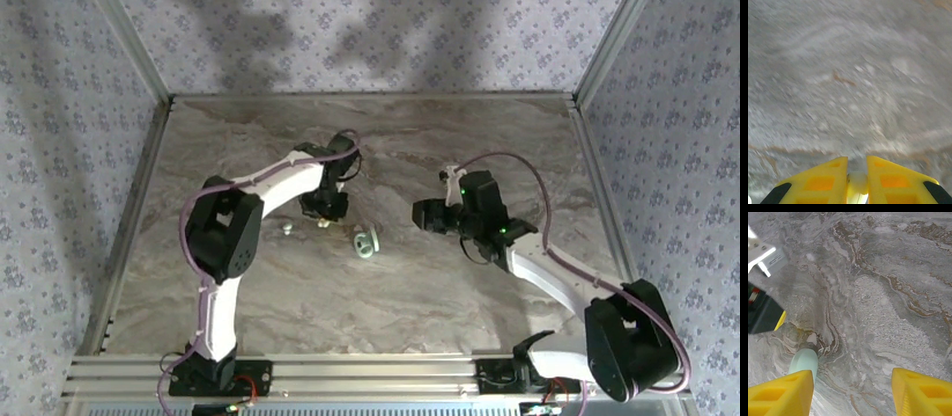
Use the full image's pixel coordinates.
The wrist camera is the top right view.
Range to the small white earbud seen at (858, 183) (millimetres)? 88
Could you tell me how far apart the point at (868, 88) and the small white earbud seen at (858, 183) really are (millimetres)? 51
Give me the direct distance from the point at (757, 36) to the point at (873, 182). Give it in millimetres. 90
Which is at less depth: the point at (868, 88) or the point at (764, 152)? point at (868, 88)
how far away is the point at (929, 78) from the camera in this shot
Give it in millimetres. 88
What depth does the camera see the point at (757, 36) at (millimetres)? 88
